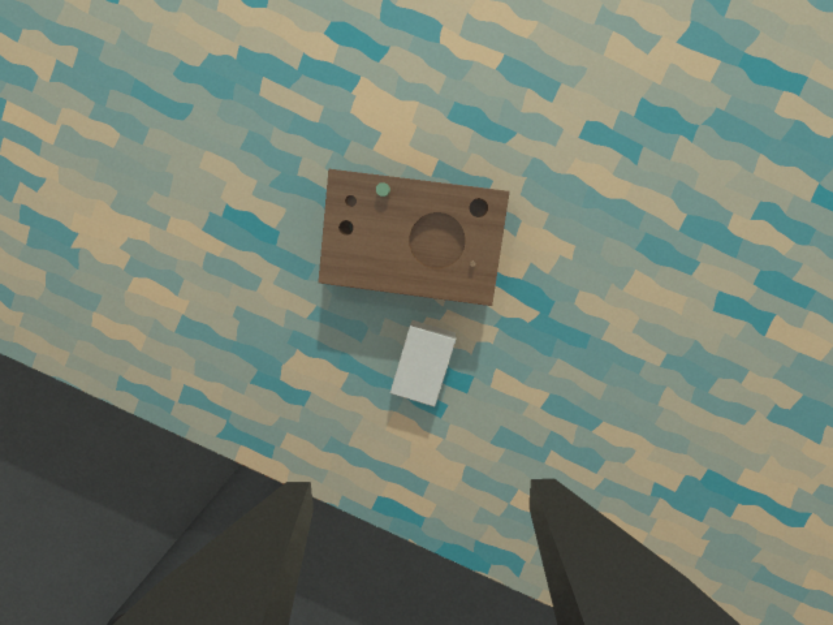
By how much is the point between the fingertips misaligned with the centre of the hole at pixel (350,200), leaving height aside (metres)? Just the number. 0.103
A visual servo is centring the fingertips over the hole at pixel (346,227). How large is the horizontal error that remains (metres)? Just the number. 0.094
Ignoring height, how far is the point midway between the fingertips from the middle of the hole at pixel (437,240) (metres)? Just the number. 0.039
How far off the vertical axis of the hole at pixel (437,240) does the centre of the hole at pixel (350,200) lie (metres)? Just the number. 0.076
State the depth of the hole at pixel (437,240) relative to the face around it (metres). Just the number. 0.010
